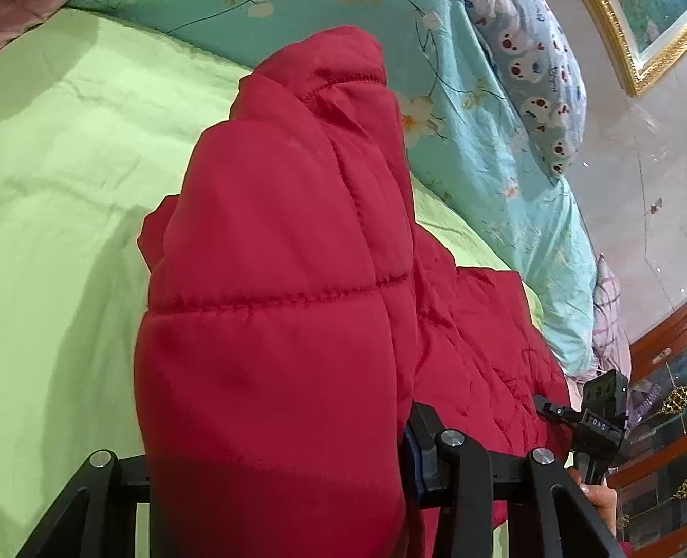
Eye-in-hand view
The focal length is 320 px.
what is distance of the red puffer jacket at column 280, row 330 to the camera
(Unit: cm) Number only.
6.5
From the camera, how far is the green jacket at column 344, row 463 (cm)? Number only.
not in this picture
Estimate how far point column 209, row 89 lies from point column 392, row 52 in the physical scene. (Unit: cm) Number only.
26.2
